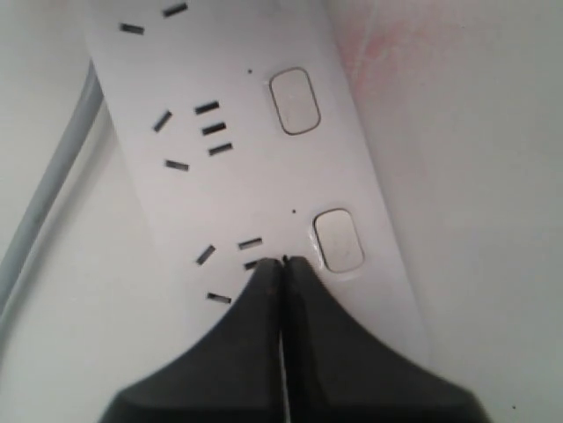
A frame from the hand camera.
To line the gripper up with the power strip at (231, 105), it should move 1.5 cm left and 5.3 cm up.
Only counting the approach direction, the power strip is forward of the fingertip plane by 1.6 cm.
